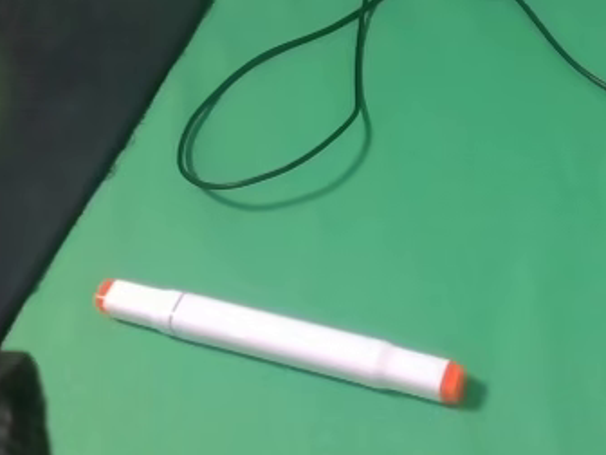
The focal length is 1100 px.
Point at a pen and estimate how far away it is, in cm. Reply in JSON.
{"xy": [276, 340], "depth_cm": 41.1}
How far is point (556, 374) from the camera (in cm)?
40.2
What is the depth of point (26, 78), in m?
0.554
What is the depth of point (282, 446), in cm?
39.6
